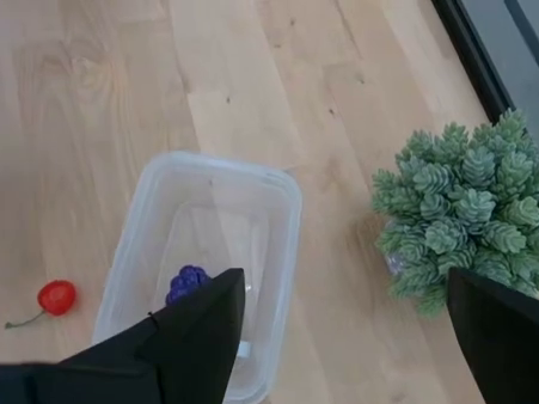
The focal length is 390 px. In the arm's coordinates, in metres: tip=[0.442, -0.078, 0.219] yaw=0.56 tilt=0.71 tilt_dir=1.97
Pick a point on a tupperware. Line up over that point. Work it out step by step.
Tupperware: at (270, 227)
Going straight down, the gripper lands at: (284, 329)
Offset right in the image ≈ -0.015 m
Offset up in the image ≈ 0.086 m
Image right, in the arm's axes = (cos(yaw), sin(yaw)) = (cos(0.56), sin(0.56)) = (0.847, 0.531)
Image up, in the arm's axes = (-sin(yaw), cos(yaw)) = (-0.531, 0.847)
Move = offset right × image right + offset up × image up = -0.015 × (0.847, 0.531) + 0.086 × (-0.531, 0.847) = (-0.058, 0.065) m
New position = tip + move = (0.442, -0.078) + (-0.058, 0.065) = (0.384, -0.013) m
Distance to move = √((-0.058)² + 0.065²) = 0.087 m
Lined up before moving (within 0.02 m)? 0.087 ≥ 0.02, so no
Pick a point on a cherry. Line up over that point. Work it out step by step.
Cherry: at (55, 297)
Going straight down, the gripper lands at: (284, 329)
Offset right in the image ≈ -0.172 m
Offset up in the image ≈ 0.019 m
Image right, in the arm's axes = (cos(yaw), sin(yaw)) = (cos(0.56), sin(0.56)) = (0.847, 0.531)
Image up, in the arm's axes = (-sin(yaw), cos(yaw)) = (-0.531, 0.847)
Move = offset right × image right + offset up × image up = -0.172 × (0.847, 0.531) + 0.019 × (-0.531, 0.847) = (-0.156, -0.075) m
New position = tip + move = (0.442, -0.078) + (-0.156, -0.075) = (0.286, -0.153) m
Distance to move = √((-0.156)² + (-0.075)²) = 0.173 m
Lined up before moving (within 0.02 m)? 0.173 ≥ 0.02, so no
